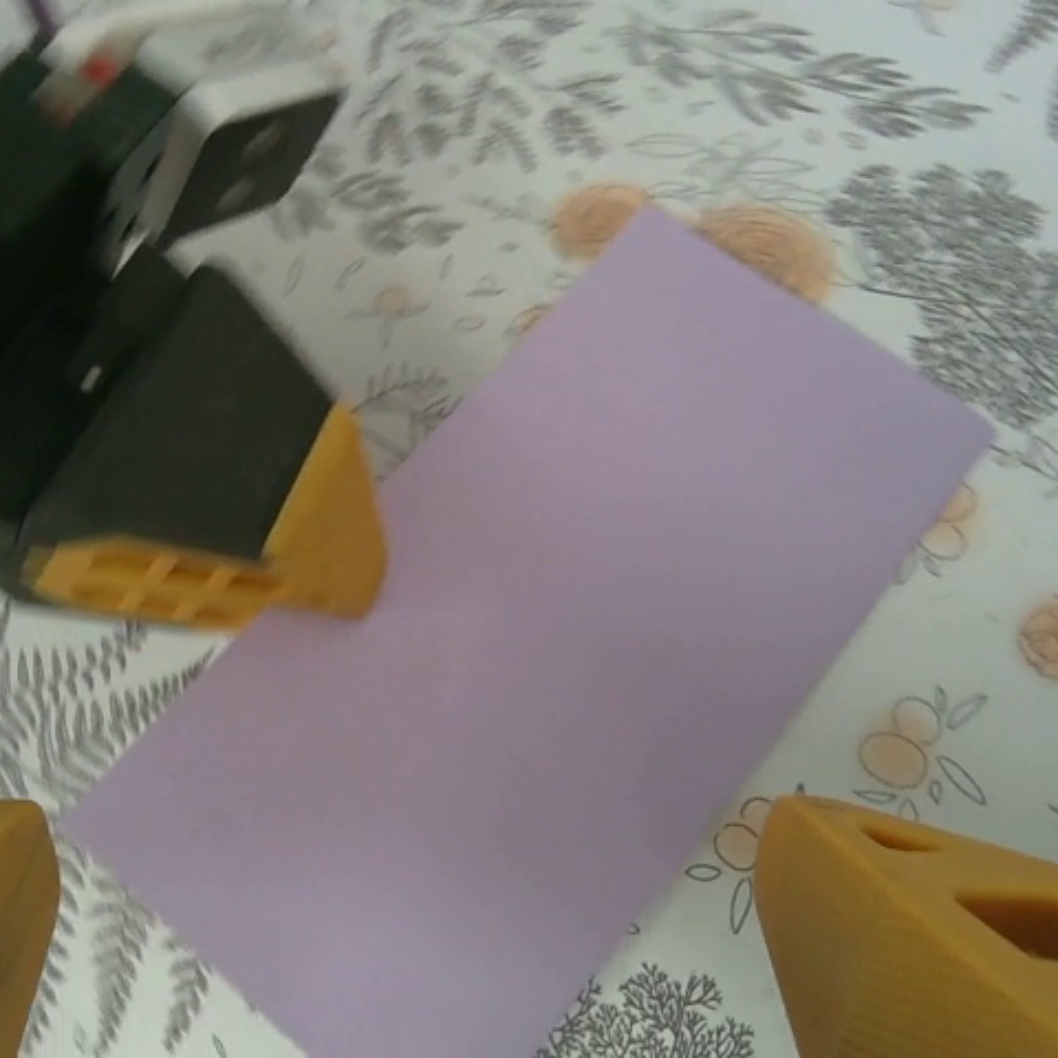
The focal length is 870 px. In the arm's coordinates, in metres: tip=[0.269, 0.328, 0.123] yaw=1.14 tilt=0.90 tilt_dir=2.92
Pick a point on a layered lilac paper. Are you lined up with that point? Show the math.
Layered lilac paper: pixel (406, 816)
Spot straight below the gripper: (530, 876)
Error right in the picture ~ -0.026 m
Error up in the picture ~ 0.012 m
Picture right, in the arm's axes = (cos(yaw), sin(yaw)) = (cos(1.14), sin(1.14)) = (0.418, 0.909)
Picture up, in the arm's axes = (-sin(yaw), cos(yaw)) = (-0.909, 0.418)
Move = error right * picture right + error up * picture up = -0.026 * (0.418, 0.909) + 0.012 * (-0.909, 0.418) = (-0.022, -0.019) m
Goal = tip + move = (0.269, 0.328) + (-0.022, -0.019) = (0.247, 0.309) m
Length of the move = sqrt((-0.022)**2 + (-0.019)**2) = 0.029 m
Lined up (within 0.02 m)? 0.029 >= 0.02, so no
